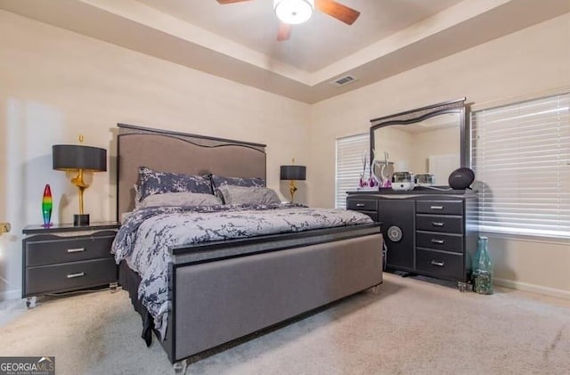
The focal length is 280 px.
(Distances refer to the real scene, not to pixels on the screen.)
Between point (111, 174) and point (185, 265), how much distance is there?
2315 millimetres

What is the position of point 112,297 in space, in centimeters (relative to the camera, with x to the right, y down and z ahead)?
(-157, 100, 258)

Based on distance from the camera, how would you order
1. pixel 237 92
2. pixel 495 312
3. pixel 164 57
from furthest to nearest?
pixel 237 92
pixel 164 57
pixel 495 312

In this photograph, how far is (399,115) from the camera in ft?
12.5

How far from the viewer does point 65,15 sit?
8.79ft

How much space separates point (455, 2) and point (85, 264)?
4251 mm

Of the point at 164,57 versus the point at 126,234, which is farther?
the point at 164,57

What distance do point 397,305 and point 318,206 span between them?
2.74 meters

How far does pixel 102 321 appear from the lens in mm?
2084

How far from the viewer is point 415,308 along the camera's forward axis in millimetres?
2348

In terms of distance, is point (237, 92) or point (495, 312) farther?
point (237, 92)

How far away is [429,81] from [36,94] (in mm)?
4336

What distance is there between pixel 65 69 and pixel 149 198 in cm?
159

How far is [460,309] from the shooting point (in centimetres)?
233

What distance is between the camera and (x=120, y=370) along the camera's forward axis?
1.51 metres

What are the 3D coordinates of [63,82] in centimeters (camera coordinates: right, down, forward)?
(-226, -107, 289)

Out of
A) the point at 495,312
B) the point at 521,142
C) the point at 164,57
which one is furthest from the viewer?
the point at 164,57

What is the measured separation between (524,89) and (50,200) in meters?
4.68

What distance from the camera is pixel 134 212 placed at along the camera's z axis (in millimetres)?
2590

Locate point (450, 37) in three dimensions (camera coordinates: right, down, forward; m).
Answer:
(1.75, -1.59, 3.01)

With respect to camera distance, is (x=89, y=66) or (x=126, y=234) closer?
(x=126, y=234)

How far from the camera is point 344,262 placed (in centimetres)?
226

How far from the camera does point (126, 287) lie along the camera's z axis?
2.45 metres
